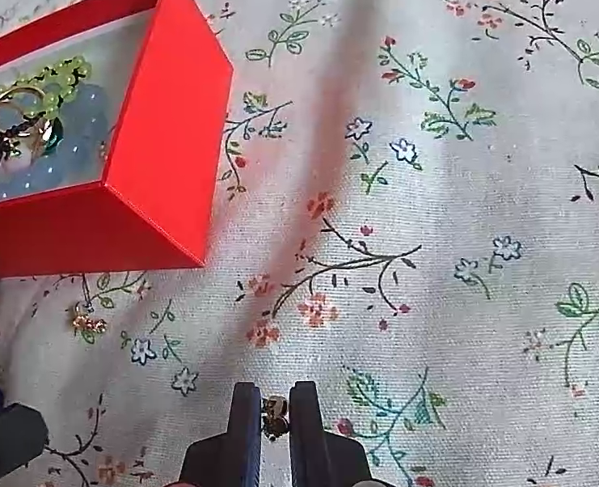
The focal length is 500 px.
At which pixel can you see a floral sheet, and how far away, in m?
(534,129), 0.159 m

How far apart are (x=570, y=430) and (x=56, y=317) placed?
18.2 cm

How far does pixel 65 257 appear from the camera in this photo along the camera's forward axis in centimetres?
16.5

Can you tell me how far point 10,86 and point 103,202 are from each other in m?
0.10

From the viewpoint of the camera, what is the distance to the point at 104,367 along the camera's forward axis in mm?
162

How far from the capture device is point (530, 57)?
0.17 meters

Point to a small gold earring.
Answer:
(274,414)

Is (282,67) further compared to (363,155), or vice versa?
(282,67)

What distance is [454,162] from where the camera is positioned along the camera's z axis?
0.535ft

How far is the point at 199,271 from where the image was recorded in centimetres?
16.8

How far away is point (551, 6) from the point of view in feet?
0.59

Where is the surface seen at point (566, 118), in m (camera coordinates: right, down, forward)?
(0.097, -0.046, 0.158)

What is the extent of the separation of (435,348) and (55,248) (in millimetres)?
130

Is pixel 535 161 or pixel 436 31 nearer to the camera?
pixel 535 161

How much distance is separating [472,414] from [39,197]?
0.14m

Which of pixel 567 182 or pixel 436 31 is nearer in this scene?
pixel 567 182

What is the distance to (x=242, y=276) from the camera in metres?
0.16

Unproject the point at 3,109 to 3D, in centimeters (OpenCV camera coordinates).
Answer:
(-10.9, -5.1, 15.6)

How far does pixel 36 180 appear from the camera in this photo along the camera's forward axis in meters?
0.15
